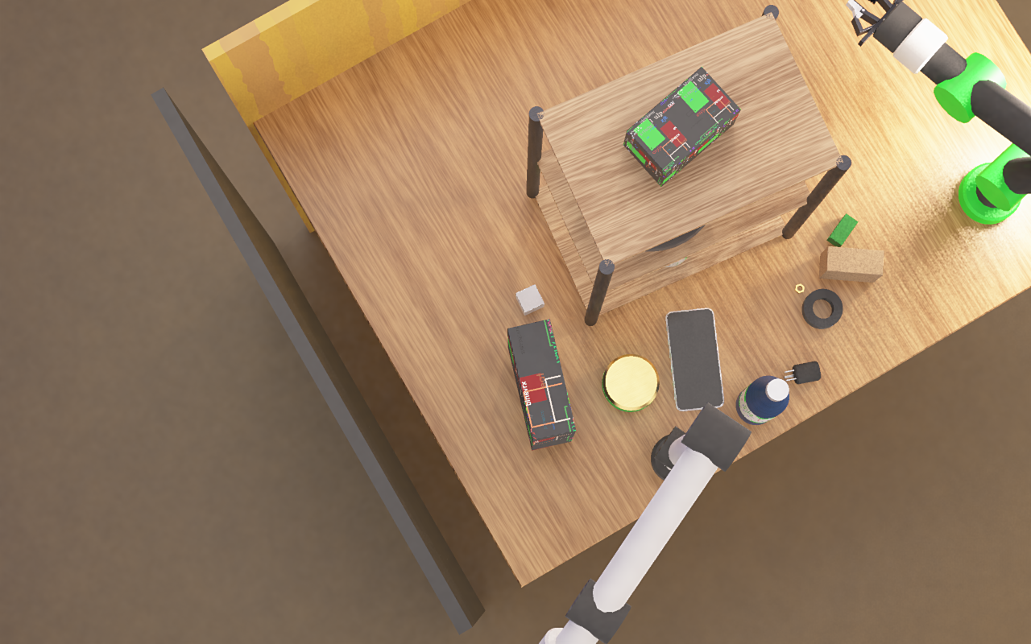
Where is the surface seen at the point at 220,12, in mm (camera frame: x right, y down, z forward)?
(-609, -639, 3684)

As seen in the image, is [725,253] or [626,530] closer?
[725,253]

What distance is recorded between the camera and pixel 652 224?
2258 millimetres

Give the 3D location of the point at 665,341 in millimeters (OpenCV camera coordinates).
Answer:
(228, 30, 2711)

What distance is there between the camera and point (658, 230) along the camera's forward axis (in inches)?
88.85

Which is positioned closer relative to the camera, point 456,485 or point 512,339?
point 512,339

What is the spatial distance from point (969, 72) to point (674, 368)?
608 mm

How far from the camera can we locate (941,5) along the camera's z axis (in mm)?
2786

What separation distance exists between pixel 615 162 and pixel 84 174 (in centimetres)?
169.8

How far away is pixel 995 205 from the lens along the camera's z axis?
8.649 ft

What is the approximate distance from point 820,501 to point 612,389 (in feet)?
3.361

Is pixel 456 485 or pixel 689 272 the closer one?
pixel 689 272

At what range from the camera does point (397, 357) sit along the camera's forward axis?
2.707m

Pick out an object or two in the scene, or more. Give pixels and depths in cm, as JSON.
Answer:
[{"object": "bottle", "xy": [763, 400], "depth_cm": 252.2}]

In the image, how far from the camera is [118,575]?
3.521 metres

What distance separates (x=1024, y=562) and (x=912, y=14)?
1410 millimetres

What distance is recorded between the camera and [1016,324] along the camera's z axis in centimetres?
359.5

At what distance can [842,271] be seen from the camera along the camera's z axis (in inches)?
104.56
